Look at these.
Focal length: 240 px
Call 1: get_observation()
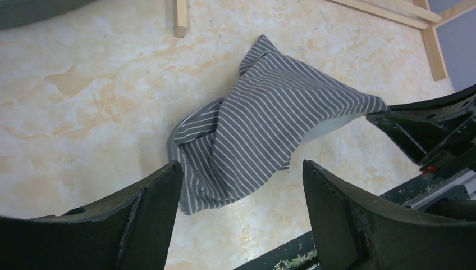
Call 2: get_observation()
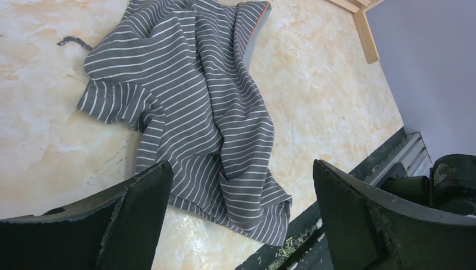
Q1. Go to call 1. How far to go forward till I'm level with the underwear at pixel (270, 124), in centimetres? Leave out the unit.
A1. 9.7

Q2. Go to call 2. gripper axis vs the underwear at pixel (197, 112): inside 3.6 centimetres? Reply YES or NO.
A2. NO.

